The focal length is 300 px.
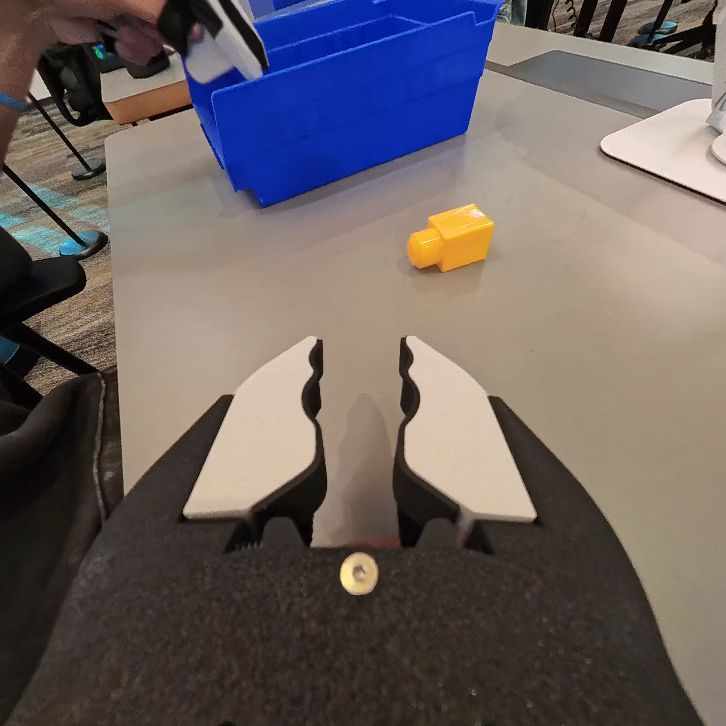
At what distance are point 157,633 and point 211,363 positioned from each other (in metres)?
0.202

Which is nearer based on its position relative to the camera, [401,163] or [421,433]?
[421,433]

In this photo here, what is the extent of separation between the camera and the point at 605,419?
0.169 meters

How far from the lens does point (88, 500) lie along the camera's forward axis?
0.222 metres

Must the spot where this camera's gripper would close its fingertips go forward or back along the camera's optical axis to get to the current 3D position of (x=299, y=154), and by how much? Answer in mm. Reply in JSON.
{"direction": "forward", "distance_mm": 158}

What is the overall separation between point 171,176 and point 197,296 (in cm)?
25.1

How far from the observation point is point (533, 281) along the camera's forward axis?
0.230m

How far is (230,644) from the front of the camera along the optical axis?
0.042 meters

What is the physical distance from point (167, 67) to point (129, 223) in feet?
1.630

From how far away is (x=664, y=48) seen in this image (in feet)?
6.514

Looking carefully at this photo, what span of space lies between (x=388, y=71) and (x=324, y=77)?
64mm

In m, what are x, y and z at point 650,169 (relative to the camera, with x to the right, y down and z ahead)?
(0.265, -0.179, 0.281)

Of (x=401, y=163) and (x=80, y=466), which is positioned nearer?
(x=80, y=466)

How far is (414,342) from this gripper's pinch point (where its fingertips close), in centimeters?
3.2

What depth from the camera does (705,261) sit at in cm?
22.0

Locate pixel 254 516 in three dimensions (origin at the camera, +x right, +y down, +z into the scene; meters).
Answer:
(-0.022, 0.031, 0.062)

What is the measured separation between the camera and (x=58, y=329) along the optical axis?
4.430ft

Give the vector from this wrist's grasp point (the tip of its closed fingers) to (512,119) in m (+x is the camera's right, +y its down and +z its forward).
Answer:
(0.184, -0.289, 0.230)

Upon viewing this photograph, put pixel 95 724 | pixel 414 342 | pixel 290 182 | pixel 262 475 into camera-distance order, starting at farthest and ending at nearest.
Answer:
pixel 290 182 → pixel 414 342 → pixel 262 475 → pixel 95 724

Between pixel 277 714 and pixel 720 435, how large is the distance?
0.230m

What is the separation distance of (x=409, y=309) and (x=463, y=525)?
0.183 m

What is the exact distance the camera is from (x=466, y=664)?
0.040 meters

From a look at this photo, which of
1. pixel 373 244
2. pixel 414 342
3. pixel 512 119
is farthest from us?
pixel 512 119

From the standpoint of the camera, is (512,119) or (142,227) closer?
(142,227)

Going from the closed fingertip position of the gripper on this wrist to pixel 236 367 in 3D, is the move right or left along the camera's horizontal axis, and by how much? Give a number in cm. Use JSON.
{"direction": "left", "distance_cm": 9.0}

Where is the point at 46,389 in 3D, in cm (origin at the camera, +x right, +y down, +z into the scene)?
(-122.8, 10.3, 118.2)

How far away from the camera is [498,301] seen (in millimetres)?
224
